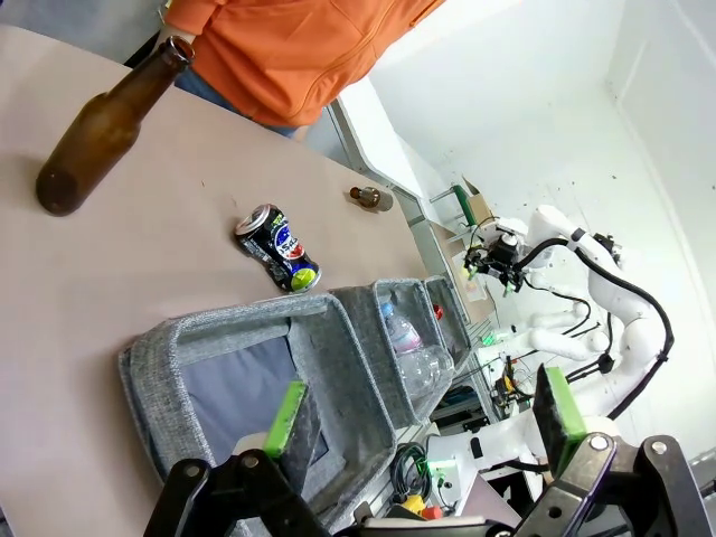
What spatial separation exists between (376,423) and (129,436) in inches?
12.38

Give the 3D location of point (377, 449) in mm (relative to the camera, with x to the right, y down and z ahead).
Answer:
(25, 226, 494)

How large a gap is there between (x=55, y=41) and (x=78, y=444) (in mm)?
434

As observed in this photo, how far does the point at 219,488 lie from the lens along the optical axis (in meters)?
0.092

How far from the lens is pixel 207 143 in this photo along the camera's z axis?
21.07 inches

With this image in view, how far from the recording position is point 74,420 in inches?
9.64

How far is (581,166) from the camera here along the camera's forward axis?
3.252 metres

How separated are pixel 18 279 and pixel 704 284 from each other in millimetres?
3917

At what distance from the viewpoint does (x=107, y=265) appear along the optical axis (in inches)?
12.94

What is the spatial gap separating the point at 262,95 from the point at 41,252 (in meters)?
0.487

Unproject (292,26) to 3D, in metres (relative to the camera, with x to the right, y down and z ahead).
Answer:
(-0.106, -0.401, 0.567)

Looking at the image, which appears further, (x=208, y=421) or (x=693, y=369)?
(x=693, y=369)

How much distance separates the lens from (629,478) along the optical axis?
0.079m

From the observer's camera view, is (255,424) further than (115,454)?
Yes

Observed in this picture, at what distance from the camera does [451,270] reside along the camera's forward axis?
2.283m

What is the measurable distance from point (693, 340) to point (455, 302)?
294.9 cm

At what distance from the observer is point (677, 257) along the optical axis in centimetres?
270.8

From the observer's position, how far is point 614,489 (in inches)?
3.30

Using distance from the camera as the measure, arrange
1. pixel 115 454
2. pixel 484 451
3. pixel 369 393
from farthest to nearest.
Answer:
1. pixel 484 451
2. pixel 369 393
3. pixel 115 454

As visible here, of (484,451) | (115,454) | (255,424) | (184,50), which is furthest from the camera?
(484,451)

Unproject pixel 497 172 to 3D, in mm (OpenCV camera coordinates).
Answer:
(1323, -967, 3629)

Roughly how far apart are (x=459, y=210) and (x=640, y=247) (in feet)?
5.740

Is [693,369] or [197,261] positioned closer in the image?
[197,261]
